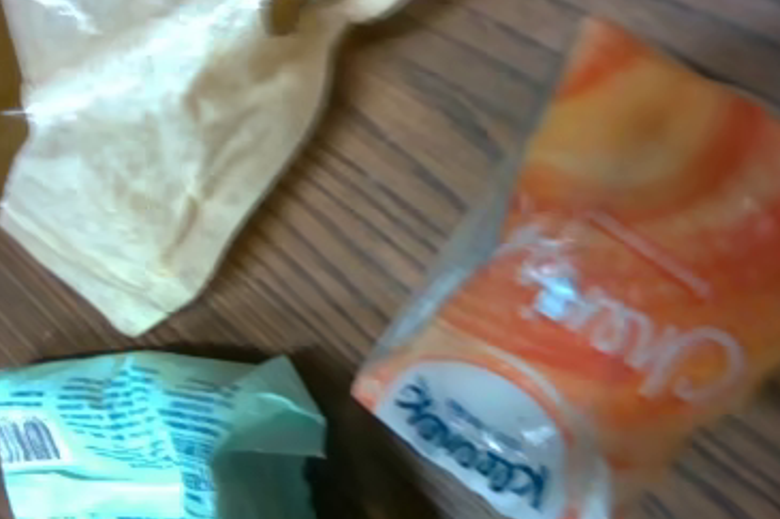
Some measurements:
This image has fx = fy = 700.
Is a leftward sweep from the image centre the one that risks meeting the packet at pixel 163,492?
Yes.

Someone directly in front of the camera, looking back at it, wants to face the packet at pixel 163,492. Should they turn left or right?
Right.

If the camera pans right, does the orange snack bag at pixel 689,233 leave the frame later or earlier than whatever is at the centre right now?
Later.

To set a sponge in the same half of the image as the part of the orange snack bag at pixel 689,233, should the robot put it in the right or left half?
Right.

